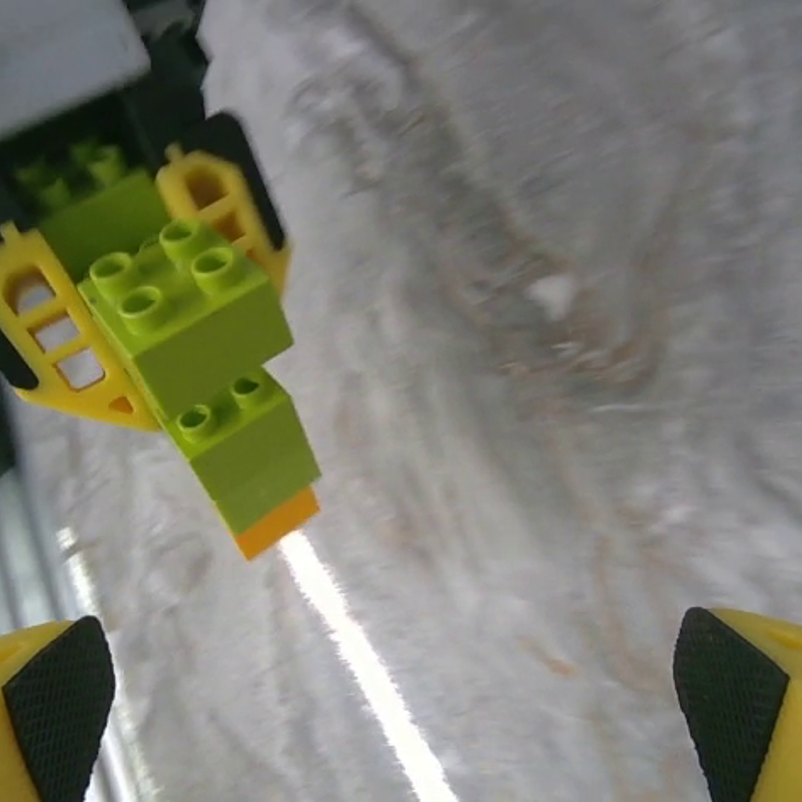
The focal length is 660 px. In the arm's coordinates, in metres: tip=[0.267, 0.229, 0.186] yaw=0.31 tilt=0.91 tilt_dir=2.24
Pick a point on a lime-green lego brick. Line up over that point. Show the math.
Lime-green lego brick: at (190, 314)
Spot straight below the gripper: (586, 657)
Gap right in the image ≈ -0.040 m
Gap up in the image ≈ 0.062 m
Image right, in the arm's axes = (cos(yaw), sin(yaw)) = (cos(0.31), sin(0.31)) = (0.952, 0.305)
Image up, in the arm's axes = (-sin(yaw), cos(yaw)) = (-0.305, 0.952)
Move = gap right · image right + gap up · image up = -0.040 · (0.952, 0.305) + 0.062 · (-0.305, 0.952) = (-0.057, 0.047) m
New position = tip + move = (0.267, 0.229) + (-0.057, 0.047) = (0.210, 0.276) m
Length of the move = √((-0.057)² + 0.047²) = 0.074 m
Lined up already (within 0.02 m)? 0.074 ≥ 0.02, so no
